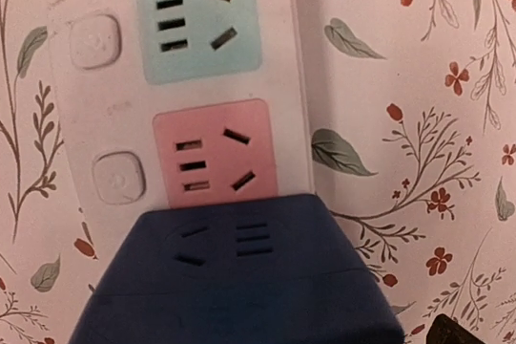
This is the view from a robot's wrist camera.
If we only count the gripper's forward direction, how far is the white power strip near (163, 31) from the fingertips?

0.028 m from the fingertips.

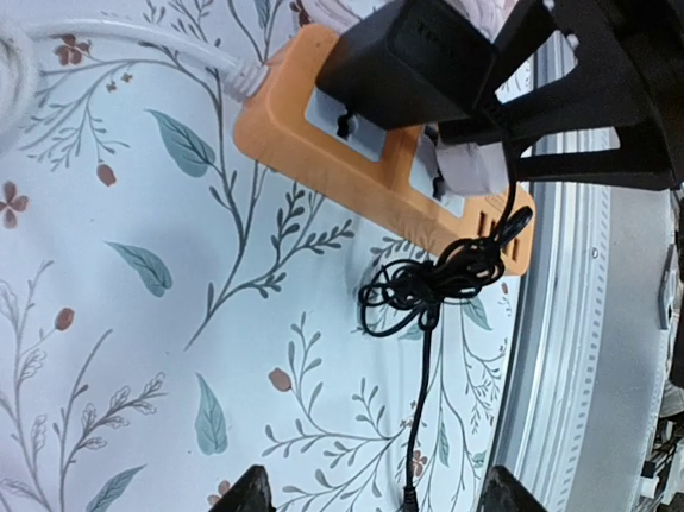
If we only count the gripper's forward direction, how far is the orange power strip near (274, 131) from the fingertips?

0.070 m from the fingertips.

